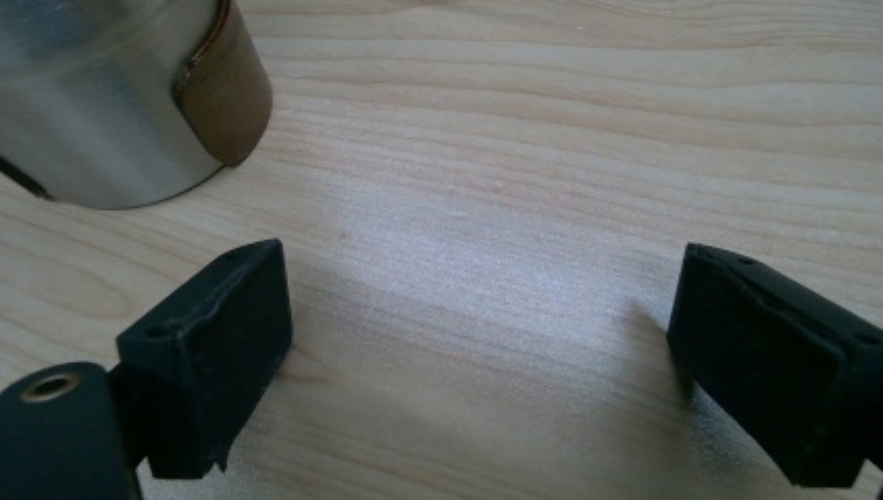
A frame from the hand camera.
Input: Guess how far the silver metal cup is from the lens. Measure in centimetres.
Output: 9.0 centimetres
